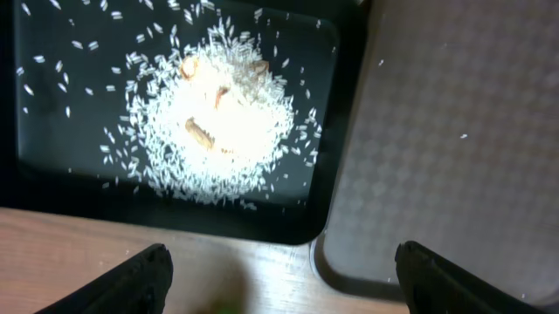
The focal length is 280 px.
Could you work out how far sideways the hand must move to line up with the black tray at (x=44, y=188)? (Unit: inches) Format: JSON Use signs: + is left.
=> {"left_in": 7.9}
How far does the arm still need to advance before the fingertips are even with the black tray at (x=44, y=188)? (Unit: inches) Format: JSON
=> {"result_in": 5.1}
